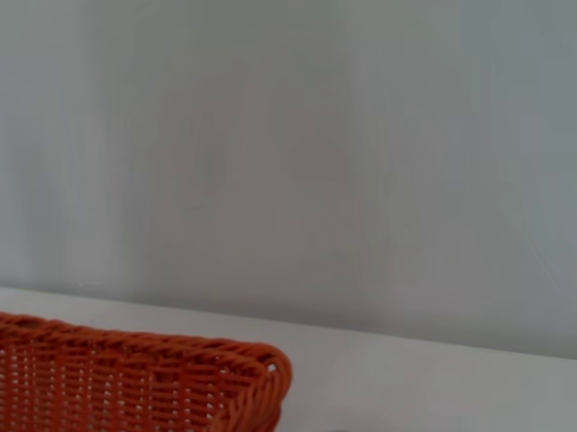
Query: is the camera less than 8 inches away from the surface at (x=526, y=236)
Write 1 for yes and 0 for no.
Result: 0
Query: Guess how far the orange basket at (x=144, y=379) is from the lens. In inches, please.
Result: 11.9 inches
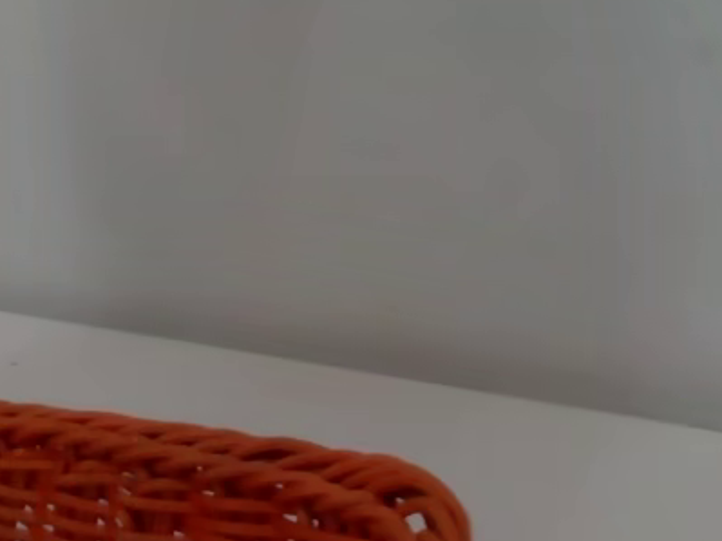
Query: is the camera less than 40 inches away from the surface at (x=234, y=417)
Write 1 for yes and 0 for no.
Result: 1
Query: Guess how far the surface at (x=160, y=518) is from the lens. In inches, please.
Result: 9.9 inches
